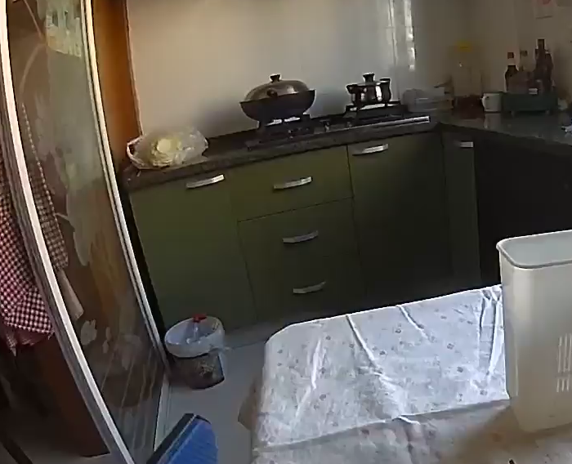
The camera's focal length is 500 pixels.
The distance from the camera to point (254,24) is 232 centimeters.
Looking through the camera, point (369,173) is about 201 centimeters away.
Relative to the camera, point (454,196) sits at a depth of 200 centimeters.
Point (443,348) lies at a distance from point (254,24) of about 215 centimeters.
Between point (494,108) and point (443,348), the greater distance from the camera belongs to point (494,108).
